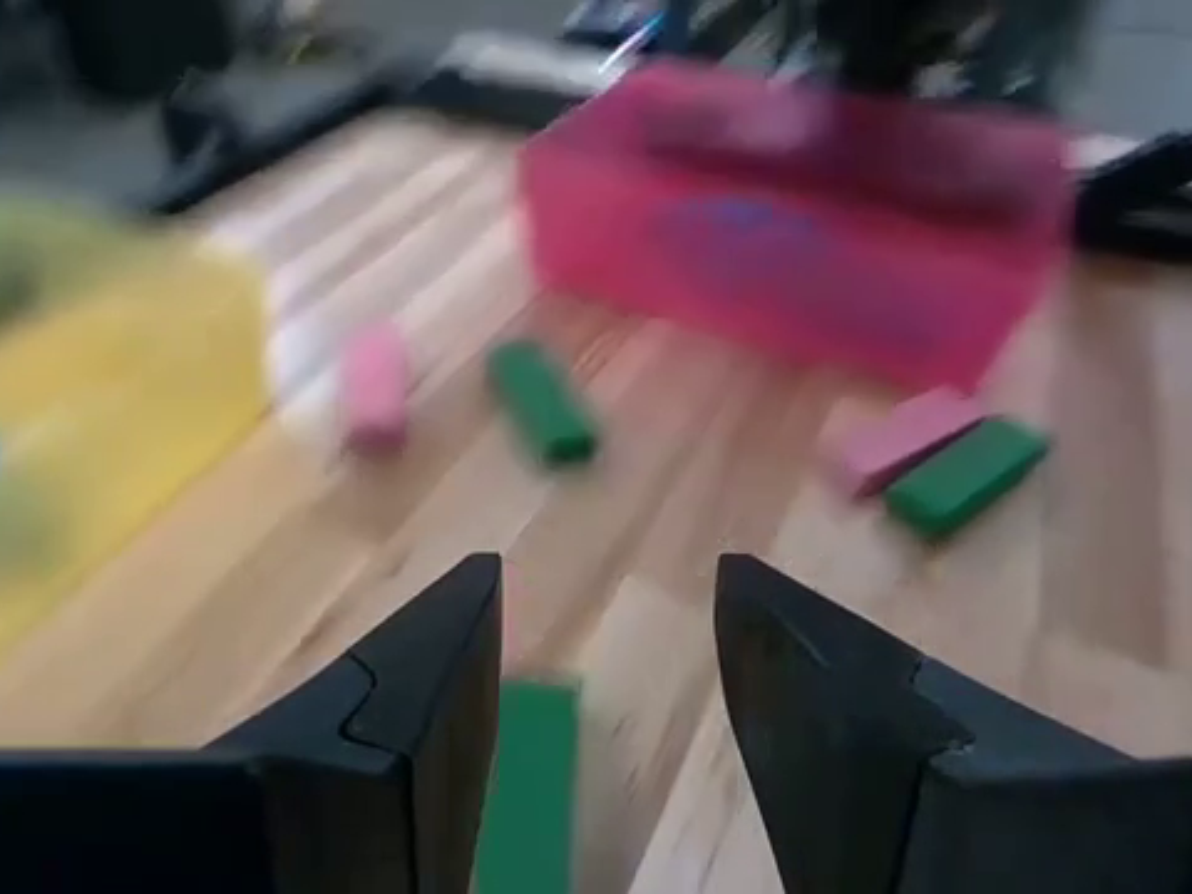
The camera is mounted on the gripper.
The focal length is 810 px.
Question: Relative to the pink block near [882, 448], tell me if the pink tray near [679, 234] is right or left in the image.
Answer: Left

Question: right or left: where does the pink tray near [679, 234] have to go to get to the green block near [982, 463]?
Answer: Right

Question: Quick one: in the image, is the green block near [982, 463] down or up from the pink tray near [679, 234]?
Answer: Down

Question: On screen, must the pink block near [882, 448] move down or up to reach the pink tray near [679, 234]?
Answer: Up

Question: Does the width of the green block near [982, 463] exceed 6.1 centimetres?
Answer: No

